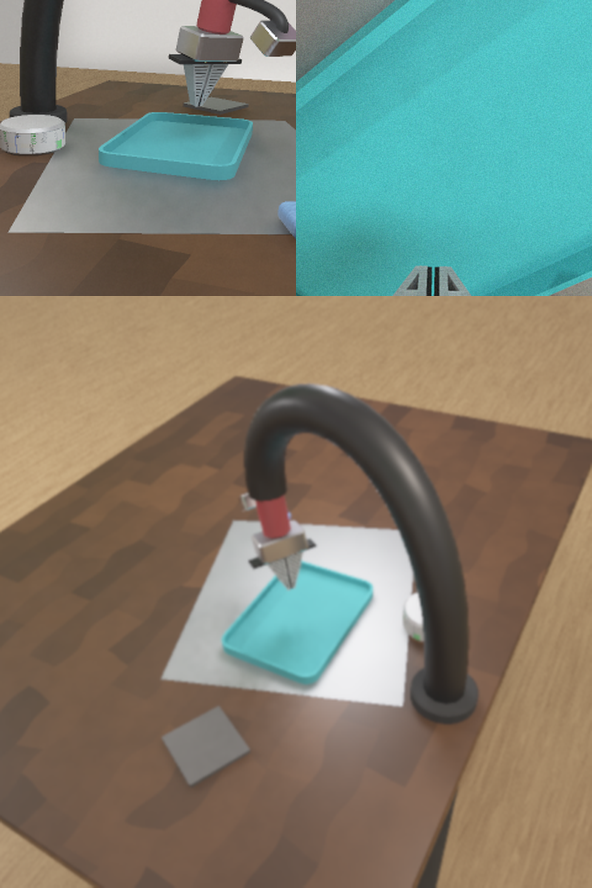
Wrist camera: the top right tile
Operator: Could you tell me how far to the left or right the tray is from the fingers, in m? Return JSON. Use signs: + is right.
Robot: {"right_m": 0.010}
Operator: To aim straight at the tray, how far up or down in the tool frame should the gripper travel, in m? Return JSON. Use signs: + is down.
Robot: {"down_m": -0.022}
